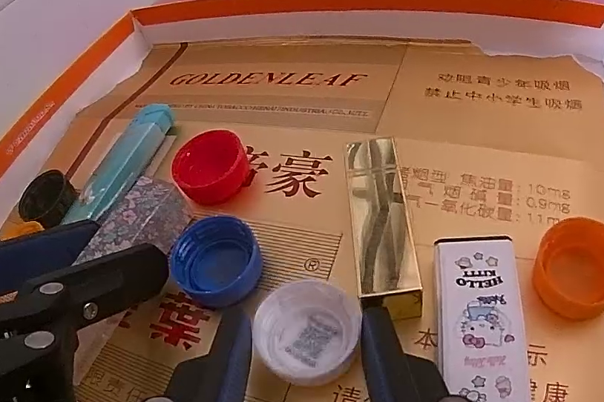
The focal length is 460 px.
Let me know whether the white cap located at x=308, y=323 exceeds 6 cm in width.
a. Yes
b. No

b

